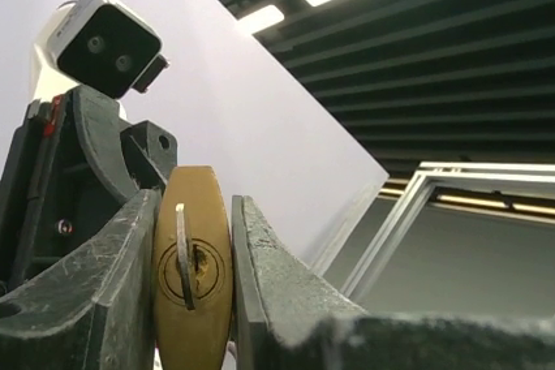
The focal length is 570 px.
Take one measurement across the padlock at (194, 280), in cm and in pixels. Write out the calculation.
Actual size ≈ 1.2 cm
Edge pixels: (154, 280), (233, 280)
Size in the image = 233 - 154 = 79 px
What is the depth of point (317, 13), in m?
3.029
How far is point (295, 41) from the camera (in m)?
3.327
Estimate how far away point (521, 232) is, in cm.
322.2
